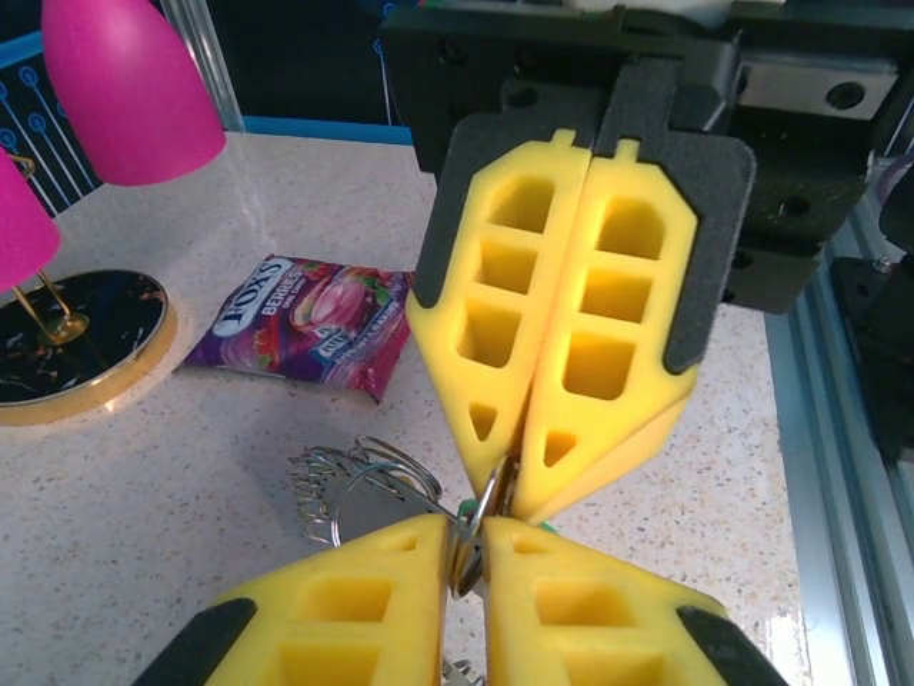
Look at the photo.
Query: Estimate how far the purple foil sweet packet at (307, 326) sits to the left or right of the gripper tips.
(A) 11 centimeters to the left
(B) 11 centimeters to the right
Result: (A) 11 centimeters to the left
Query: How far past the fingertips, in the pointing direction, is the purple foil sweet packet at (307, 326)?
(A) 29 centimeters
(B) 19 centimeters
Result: (A) 29 centimeters
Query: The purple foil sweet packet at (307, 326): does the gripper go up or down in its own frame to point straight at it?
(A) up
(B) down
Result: (B) down
